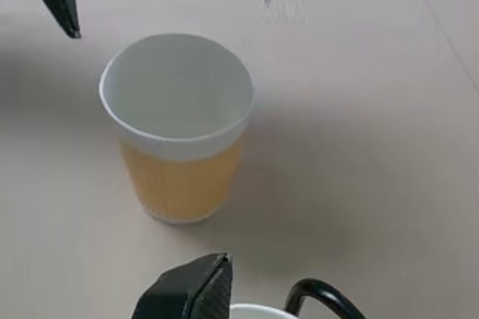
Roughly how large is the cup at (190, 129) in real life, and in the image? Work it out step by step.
Real span: about 9.9 cm
Edges: (156, 35), (220, 207)
Apparent span = sqrt((220 - 156)^2 + (207 - 35)^2) = 184 px
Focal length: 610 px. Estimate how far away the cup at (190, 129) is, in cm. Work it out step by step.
Depth = focal length * real span / apparent span = 610 * 9.9 / 184 = 32.8 cm
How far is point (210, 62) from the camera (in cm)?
31.8
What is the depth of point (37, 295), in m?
0.31
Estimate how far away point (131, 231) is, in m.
0.34
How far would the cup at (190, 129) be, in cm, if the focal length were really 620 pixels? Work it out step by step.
Depth = focal length * real span / apparent span = 620 * 9.9 / 184 = 33.4 cm
